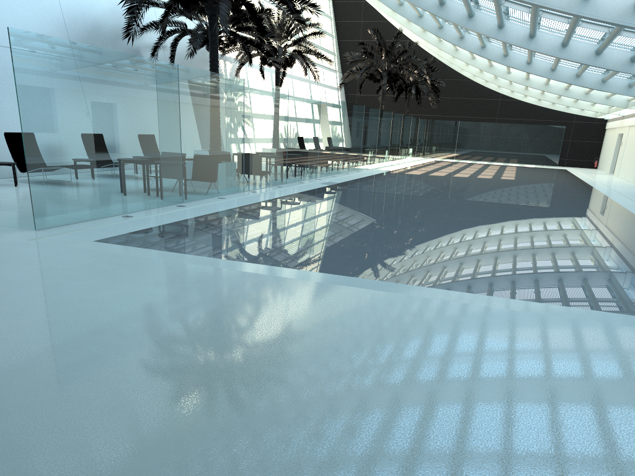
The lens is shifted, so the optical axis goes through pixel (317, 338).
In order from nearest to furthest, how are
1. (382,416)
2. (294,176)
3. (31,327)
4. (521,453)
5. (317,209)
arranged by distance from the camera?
(521,453)
(382,416)
(31,327)
(317,209)
(294,176)

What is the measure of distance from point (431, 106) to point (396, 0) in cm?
1969

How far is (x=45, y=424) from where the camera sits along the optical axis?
302cm

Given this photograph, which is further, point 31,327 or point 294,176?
point 294,176

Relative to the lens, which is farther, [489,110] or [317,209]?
[489,110]

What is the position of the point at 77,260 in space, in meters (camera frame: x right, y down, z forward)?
(-2.88, -0.93, 6.47)

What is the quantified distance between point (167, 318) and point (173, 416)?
1.75 meters

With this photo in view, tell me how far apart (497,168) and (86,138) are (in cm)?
2830

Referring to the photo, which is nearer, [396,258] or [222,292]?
[222,292]

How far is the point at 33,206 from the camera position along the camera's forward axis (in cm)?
786

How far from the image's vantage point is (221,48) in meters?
19.9

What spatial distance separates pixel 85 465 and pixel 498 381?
2740mm

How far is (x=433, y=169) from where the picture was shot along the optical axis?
28.2 m

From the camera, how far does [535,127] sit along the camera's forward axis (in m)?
37.2

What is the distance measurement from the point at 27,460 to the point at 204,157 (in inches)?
408

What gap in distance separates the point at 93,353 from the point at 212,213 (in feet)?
23.6

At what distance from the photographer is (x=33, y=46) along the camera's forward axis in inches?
292

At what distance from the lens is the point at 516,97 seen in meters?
37.6

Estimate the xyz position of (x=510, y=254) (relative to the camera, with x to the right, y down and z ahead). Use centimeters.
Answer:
(299, -131, 839)

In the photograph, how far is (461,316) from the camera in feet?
17.1

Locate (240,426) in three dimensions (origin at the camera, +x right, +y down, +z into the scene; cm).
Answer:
(-44, 50, 311)

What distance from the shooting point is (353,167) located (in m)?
23.1

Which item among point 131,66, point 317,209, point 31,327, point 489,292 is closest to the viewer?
point 31,327
